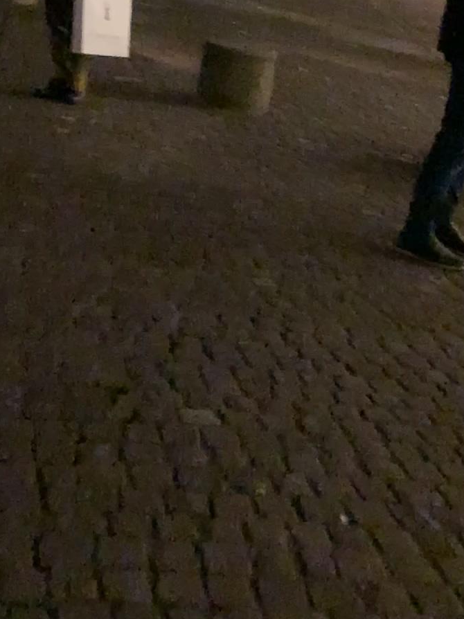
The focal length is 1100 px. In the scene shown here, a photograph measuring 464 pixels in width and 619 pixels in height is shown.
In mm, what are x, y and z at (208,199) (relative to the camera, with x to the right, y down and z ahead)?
(-105, -482, 4803)

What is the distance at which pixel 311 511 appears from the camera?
245 centimetres

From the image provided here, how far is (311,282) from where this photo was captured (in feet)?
13.1

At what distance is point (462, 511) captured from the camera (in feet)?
8.42

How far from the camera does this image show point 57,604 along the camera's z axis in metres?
1.98

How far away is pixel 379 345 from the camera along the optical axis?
139 inches

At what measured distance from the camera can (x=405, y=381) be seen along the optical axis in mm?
3278

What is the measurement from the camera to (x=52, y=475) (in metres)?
2.41

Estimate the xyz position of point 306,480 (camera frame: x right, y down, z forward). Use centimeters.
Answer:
(18, 40, 259)

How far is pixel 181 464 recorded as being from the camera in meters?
2.55

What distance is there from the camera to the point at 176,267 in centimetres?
392
